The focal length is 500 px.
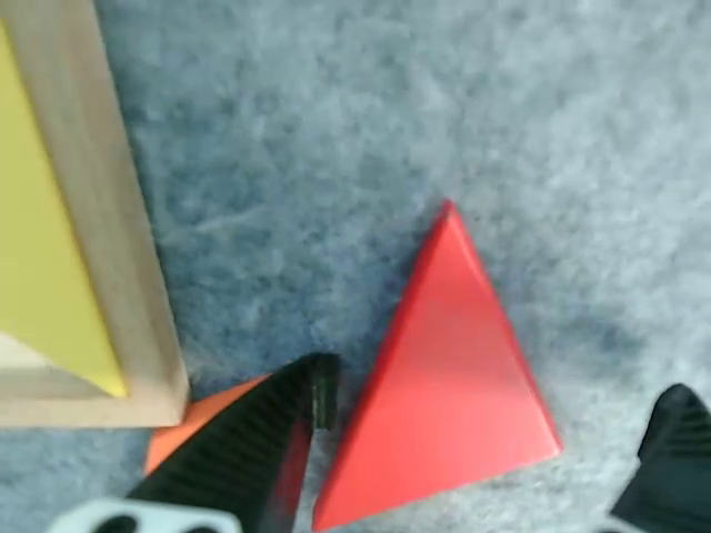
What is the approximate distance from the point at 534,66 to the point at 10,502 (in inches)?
6.86

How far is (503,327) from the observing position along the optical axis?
10.0 cm

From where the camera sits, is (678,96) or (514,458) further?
(514,458)

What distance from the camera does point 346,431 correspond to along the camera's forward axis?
123 mm

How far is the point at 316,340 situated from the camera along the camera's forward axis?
112 millimetres

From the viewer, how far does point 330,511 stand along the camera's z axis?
0.410 ft

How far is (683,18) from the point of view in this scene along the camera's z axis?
0.261ft

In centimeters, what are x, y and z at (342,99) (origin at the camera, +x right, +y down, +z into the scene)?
(-0.4, -2.9, 8.6)

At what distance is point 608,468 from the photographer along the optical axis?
0.131 meters

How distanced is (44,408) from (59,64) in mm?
75

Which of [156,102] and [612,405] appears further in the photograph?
[612,405]

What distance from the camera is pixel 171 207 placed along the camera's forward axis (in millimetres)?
96

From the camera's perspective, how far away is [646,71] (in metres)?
0.084

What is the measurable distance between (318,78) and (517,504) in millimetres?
122

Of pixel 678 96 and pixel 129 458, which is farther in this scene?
pixel 129 458

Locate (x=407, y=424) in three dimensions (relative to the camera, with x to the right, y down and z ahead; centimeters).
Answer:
(0.9, 3.5, 11.2)

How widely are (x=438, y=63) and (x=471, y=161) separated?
18 mm

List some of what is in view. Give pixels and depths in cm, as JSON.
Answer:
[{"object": "wooden tray", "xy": [122, 244], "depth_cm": 9.1}, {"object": "red triangle", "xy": [446, 378], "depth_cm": 10.6}, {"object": "worktop", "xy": [446, 111], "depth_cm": 8.7}]
